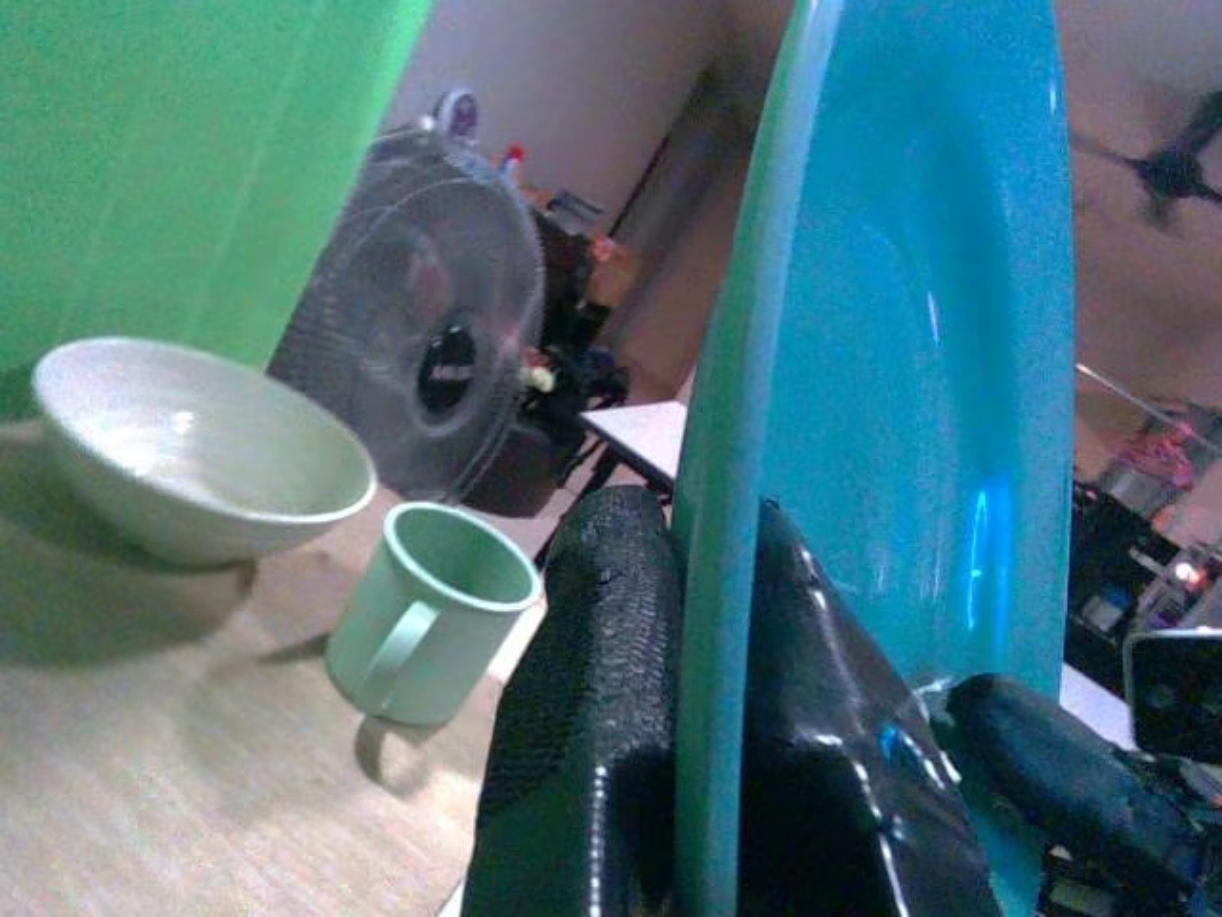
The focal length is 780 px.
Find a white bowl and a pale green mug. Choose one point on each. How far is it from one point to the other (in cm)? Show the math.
White bowl: pixel (193, 442), depth ~ 43.2 cm
Pale green mug: pixel (422, 610), depth ~ 34.5 cm
Difference in the image plane ~ 16.9 cm
Depth difference = 43.2 - 34.5 = 8.7 cm
Straight-line distance = sqrt(difference in the image plane**2 + depth difference**2) = sqrt(16.9**2 + 8.7**2) = 19.0 cm
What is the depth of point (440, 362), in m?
0.808
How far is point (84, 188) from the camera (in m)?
0.357
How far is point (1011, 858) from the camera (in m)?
0.205
